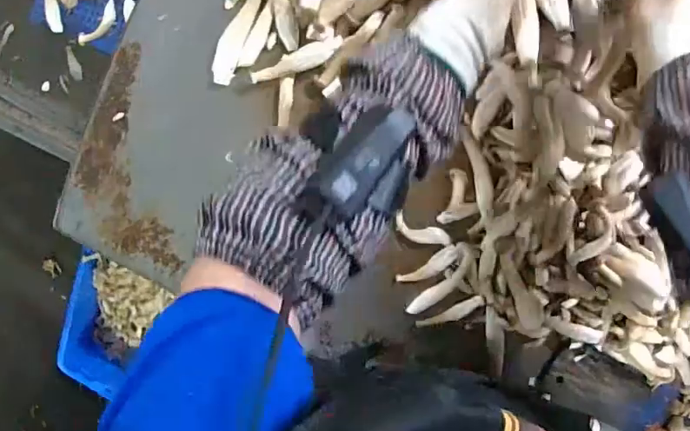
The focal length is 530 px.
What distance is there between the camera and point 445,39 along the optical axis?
0.364 metres

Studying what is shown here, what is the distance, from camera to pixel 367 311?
57.5 centimetres

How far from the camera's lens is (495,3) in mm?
355

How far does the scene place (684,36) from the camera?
1.066 ft

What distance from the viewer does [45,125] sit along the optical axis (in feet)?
2.455

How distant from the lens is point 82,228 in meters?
0.579
